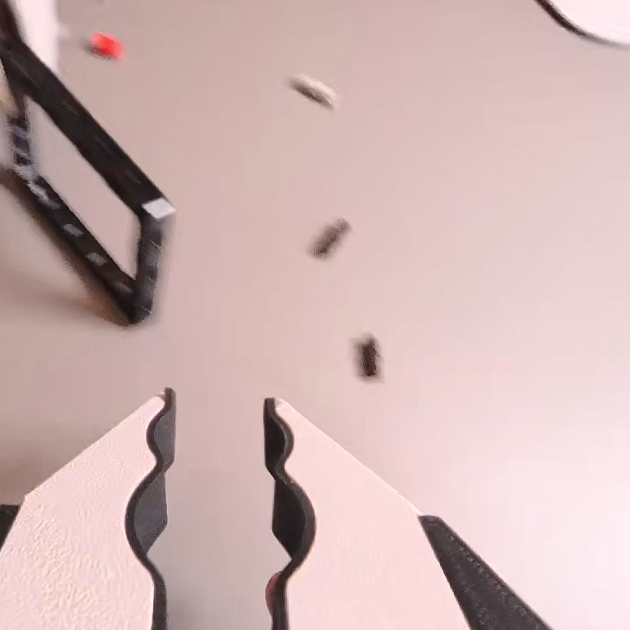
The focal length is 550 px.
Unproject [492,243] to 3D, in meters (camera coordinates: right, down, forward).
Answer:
(0.068, -0.024, 0.249)

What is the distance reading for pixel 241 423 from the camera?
0.635ft

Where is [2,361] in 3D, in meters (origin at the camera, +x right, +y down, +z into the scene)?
(-0.115, 0.016, 0.190)

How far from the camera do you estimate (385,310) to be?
0.741 ft

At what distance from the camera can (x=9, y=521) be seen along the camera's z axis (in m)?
0.08

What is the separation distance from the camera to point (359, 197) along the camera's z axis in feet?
0.82

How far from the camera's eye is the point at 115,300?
208 millimetres

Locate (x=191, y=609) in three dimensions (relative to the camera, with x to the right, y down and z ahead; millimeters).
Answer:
(-39, 94, 158)

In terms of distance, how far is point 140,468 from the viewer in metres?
0.10

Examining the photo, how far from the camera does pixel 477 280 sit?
0.784 feet

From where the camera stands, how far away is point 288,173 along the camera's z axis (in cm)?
25.2

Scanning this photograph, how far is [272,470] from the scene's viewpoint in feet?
0.40
